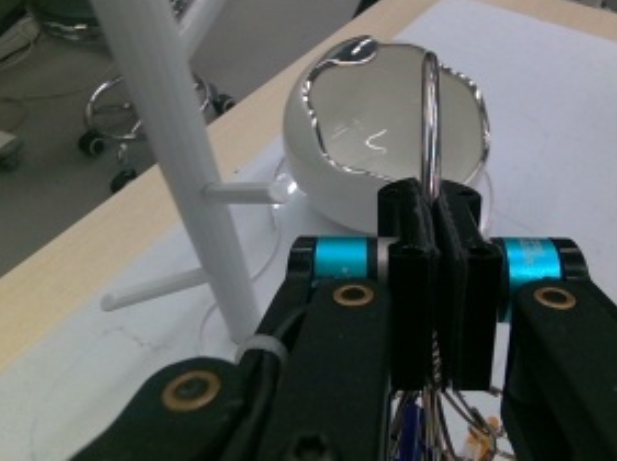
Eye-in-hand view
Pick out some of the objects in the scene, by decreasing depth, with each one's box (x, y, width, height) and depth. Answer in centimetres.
- white glossy bowl: [283, 37, 207, 198], 34.4 cm
- black cable: [220, 307, 85, 154], 7.6 cm

